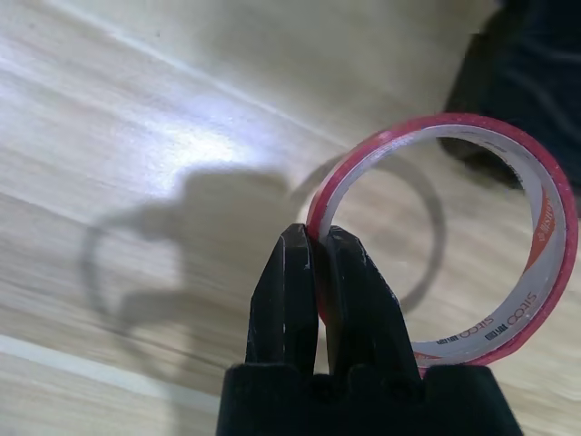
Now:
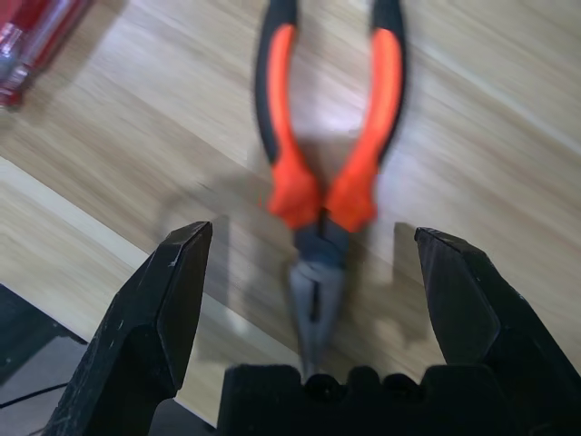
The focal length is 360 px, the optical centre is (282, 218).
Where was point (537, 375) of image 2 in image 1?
on the gripper
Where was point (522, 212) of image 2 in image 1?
[77, 102]
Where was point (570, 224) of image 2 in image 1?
[125, 108]
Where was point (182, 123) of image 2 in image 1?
out of view
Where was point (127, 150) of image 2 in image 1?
out of view
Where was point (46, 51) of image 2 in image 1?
out of view
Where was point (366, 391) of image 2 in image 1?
on the gripper
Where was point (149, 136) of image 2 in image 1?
out of view
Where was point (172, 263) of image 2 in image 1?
on the gripper
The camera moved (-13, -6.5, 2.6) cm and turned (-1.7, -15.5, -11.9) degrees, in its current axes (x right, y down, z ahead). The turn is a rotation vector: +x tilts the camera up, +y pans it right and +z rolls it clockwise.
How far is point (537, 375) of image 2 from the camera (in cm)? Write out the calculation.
Match in image 1: it moves with the camera, so can't triangulate
Depth by eye ≈ 6.9 cm
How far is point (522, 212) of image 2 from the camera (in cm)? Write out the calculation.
Match in image 1: (77, 102)
Lens distortion: small
With the camera's turn undone = (77, 102) rotated by (1.7, 15.5, 11.9) degrees = (215, 75)
Disparity in x = 215 - 522 = -307 px
Pixels from centre = 215 - 282 = -67 px
Depth = (focal length · move right - pixels from centre · move ahead) / disparity = (360 · (-13) - (-67) · 2.6) / (-307) = (-4680 - (-174.2)) / (-307) = -4505.8 / (-307) = 14.7 cm
